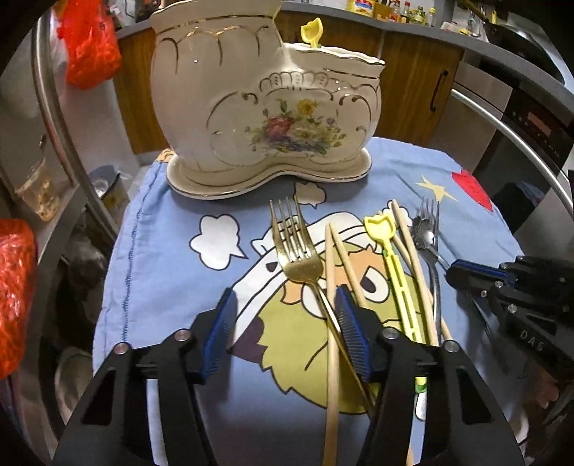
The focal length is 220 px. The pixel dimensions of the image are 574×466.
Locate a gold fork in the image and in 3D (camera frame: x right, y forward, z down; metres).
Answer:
(294,248), at (0.005, 0.153, 0.008)

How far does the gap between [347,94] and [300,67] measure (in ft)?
0.11

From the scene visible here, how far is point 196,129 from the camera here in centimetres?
11.0

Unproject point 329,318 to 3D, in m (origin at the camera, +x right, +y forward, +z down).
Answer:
(0.024, 0.121, 0.047)

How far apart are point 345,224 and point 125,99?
114.4 centimetres

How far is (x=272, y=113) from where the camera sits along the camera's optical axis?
0.12 metres

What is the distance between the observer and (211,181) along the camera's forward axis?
154 millimetres

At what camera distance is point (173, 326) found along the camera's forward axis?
0.11 meters

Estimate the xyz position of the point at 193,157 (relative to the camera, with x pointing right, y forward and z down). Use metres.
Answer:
(-0.063, 0.134, -0.054)

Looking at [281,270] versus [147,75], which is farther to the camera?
[147,75]

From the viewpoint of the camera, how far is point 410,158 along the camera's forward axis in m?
0.25

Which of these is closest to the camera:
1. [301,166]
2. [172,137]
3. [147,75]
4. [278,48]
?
[278,48]

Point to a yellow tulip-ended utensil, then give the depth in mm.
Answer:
(391, 265), 144 mm

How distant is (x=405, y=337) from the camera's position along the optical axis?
0.07 metres

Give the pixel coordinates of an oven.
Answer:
(530, 125)

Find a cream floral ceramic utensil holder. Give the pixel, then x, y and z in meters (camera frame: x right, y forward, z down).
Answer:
(258, 118), at (-0.017, 0.119, -0.071)

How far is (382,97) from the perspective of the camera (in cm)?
74.9

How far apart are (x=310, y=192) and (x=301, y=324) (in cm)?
11.2

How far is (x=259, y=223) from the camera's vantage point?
164mm

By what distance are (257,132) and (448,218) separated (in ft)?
0.67

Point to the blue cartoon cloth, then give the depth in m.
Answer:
[161, 258], 0.137 m

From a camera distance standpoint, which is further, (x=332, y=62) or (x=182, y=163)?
(x=182, y=163)
